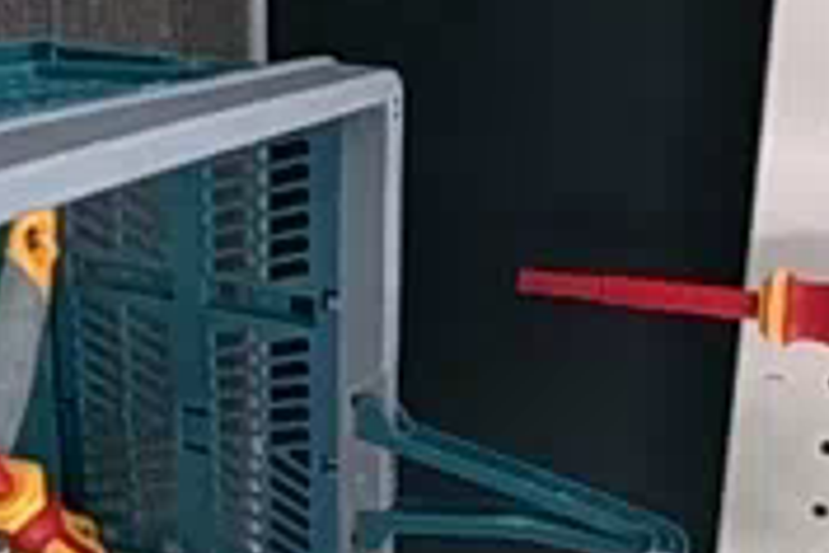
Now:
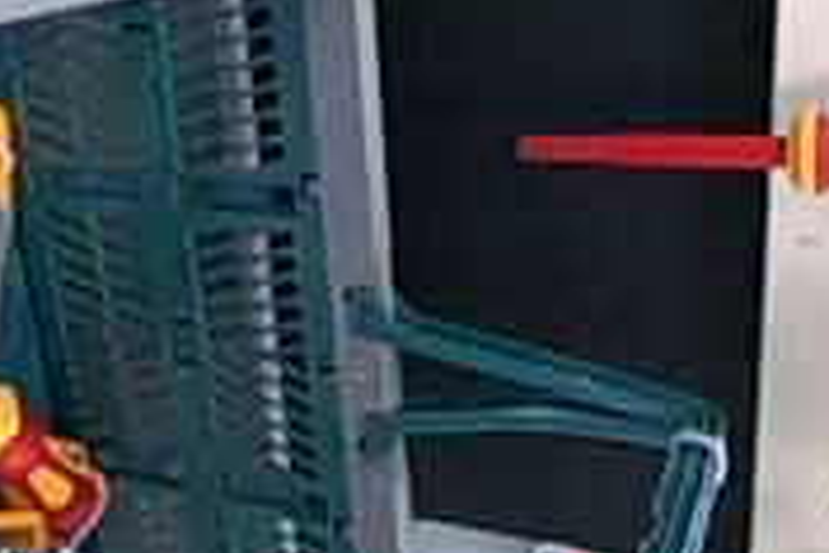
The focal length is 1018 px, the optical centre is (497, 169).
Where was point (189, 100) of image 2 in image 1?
[226, 213]
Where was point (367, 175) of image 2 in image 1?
[383, 295]
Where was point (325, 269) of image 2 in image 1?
[336, 375]
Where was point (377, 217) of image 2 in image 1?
[388, 333]
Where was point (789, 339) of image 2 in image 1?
[751, 465]
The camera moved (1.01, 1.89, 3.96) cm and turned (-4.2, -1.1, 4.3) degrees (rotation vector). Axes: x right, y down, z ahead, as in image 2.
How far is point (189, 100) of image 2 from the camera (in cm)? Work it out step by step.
Same point in image 1: (226, 213)
Lens distortion: small
With the camera's turn undone = (226, 213) rotated by (4.2, 1.1, -4.3) degrees = (248, 158)
Shift in x = 248 − 189 = 59 px
Pixels from centre = 248 − 497 = -249 px
Depth = (focal length × move right − pixels from centre × move ahead) ÷ shift = (1018 × 1.01 − (-249) × 3.96) ÷ 59 = (1028.18 − (-986.04)) ÷ 59 = 2014.22 ÷ 59 = 34.1 cm
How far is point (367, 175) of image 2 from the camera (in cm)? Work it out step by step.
Same point in image 1: (383, 295)
Lens distortion: small
With the camera's turn undone = (383, 295) rotated by (4.2, 1.1, -4.3) degrees = (410, 227)
Shift in y = 227 − 175 = 52 px
Pixels from centre = 227 − 169 = 58 px
Depth = (focal length × move down − pixels from centre × move ahead) ÷ shift = (1018 × 1.89 − 58 × 3.96) ÷ 52 = (1924.02 − 229.68) ÷ 52 = 1694.34 ÷ 52 = 32.6 cm
